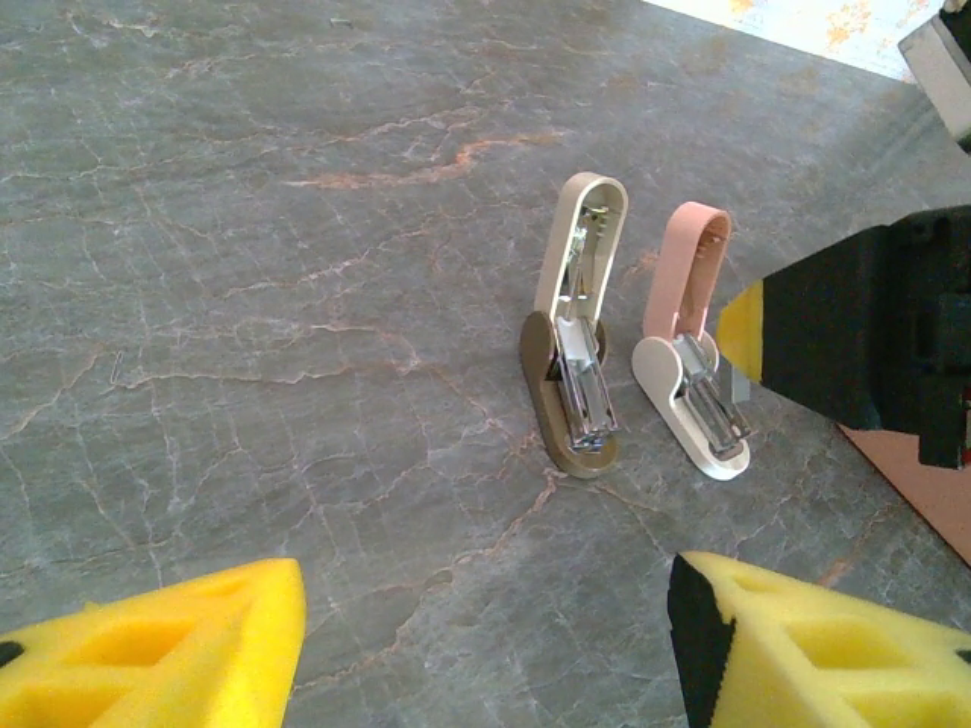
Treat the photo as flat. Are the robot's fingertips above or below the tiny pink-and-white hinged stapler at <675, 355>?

below

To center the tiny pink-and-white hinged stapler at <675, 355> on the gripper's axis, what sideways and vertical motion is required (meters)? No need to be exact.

0.08 meters right; 0.03 meters down

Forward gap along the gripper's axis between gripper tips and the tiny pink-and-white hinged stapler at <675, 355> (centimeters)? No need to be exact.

15 centimeters

